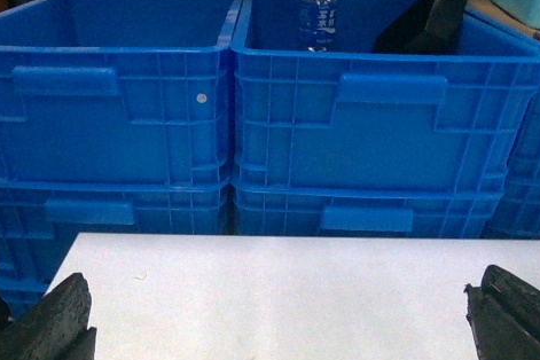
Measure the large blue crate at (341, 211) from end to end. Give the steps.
Physical size: about 29.3 cm
Edges: (236, 207), (487, 218)
Apparent size = sqrt((487 - 236)^2 + (218 - 207)^2) = 251 px
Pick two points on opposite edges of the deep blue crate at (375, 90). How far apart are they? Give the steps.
Physical size: about 29.7 cm
Edges: (236, 86), (532, 95)
Apparent size = sqrt((532 - 236)^2 + (95 - 86)^2) = 296 px
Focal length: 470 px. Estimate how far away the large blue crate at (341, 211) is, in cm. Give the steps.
Depth = focal length * physical size / apparent size = 470 * 29.3 / 251 = 54.9 cm
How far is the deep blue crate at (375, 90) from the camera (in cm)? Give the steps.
Depth = focal length * physical size / apparent size = 470 * 29.7 / 296 = 47.2 cm
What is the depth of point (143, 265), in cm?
48.8
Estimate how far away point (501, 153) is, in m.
0.499
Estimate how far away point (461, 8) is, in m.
0.623
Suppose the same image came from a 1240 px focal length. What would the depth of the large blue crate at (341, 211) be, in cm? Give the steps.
Depth = focal length * physical size / apparent size = 1240 * 29.3 / 251 = 144.7 cm
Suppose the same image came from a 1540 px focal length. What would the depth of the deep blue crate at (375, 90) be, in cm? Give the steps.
Depth = focal length * physical size / apparent size = 1540 * 29.7 / 296 = 154.5 cm
